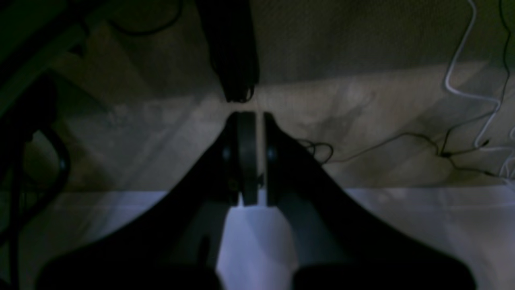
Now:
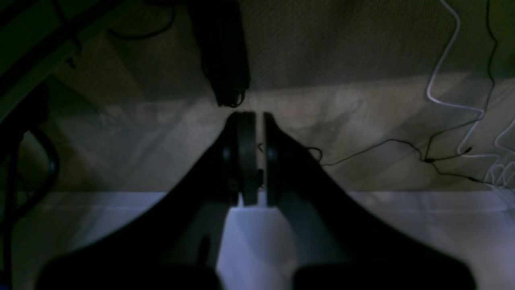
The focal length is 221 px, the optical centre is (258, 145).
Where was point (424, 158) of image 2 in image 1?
[440, 153]
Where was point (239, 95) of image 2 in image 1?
[249, 90]
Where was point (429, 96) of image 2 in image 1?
[447, 87]
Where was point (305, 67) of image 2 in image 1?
[316, 59]
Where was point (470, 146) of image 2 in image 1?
[488, 139]
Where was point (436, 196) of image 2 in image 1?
[452, 191]
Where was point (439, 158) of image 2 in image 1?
[456, 152]
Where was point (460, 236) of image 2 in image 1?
[479, 232]
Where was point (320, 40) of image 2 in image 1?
[332, 30]
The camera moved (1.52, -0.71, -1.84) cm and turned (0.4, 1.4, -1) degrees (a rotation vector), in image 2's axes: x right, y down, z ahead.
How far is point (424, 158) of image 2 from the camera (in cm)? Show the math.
In image 1: (440, 153)
Lens distortion: small
Without the rotation = (440, 153) rotated by (-0.4, -1.4, 1) degrees = (431, 157)
Shift in x = 431 − 424 = 7 px, too small to triangulate
Estimated depth ≈ 90.5 cm
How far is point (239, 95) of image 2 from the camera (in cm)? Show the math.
In image 1: (249, 90)
Lens distortion: small
Without the rotation = (249, 90) rotated by (-0.4, -1.4, 1) degrees = (245, 91)
Shift in x = 245 − 239 = 6 px, too small to triangulate
Estimated depth ≈ 69.0 cm
